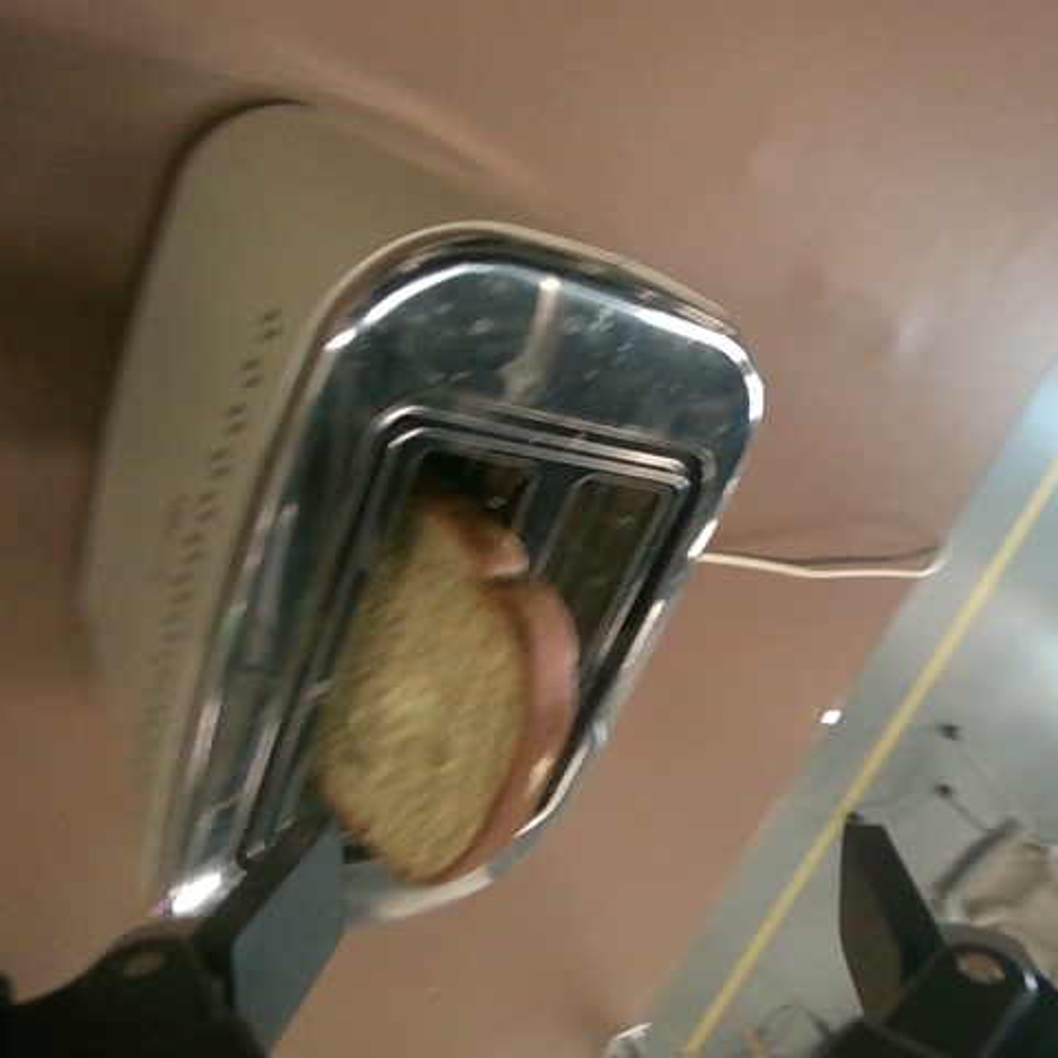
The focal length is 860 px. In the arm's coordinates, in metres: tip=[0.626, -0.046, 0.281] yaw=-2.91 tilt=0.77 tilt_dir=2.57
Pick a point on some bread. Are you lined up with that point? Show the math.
Bread: pixel (448, 710)
Spot straight below the gripper: (396, 563)
Offset right in the image ~ -0.003 m
Offset up in the image ~ -0.031 m
Image right, in the arm's axes = (cos(yaw), sin(yaw)) = (cos(-2.91), sin(-2.91)) = (-0.973, -0.230)
Image up, in the arm's axes = (-sin(yaw), cos(yaw)) = (0.230, -0.973)
Move = offset right * image right + offset up * image up = -0.003 * (-0.973, -0.230) + (-0.031) * (0.230, -0.973) = (-0.004, 0.031) m
New position = tip + move = (0.626, -0.046) + (-0.004, 0.031) = (0.622, -0.015) m
Length of the move = sqrt((-0.004)**2 + 0.031**2) = 0.031 m
Lined up (within 0.02 m)? 0.031 >= 0.02, so no
